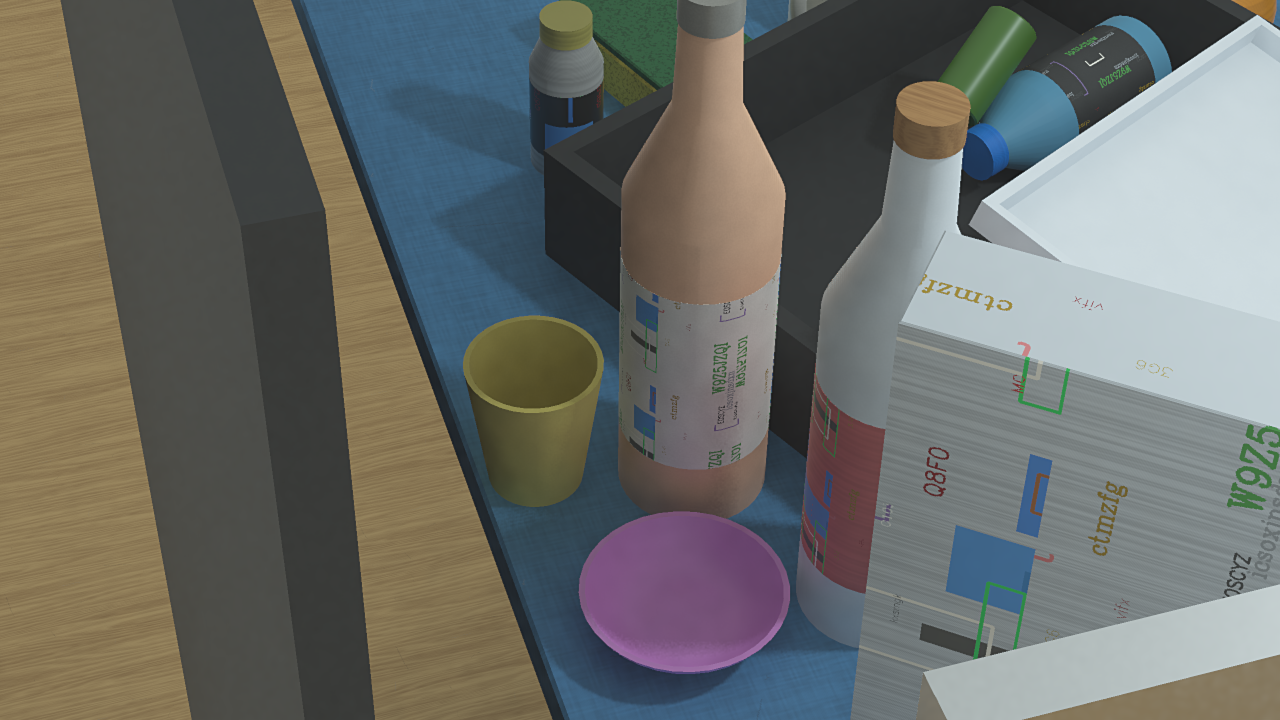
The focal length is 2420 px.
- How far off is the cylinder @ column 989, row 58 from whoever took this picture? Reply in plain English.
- Close to 1.38 metres.
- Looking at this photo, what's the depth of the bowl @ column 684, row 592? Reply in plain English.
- Estimated at 1.18 metres.
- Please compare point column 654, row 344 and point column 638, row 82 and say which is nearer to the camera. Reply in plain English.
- Point column 654, row 344 is the nearer one.
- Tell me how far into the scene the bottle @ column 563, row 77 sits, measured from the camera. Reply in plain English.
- 1.36 metres or so.
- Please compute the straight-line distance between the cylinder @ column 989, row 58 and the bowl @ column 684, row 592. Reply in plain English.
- Straight line: 0.39 metres.
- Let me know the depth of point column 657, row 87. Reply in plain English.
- It's about 1.42 metres away.
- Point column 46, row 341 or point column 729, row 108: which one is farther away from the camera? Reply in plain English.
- The more distant is point column 46, row 341.
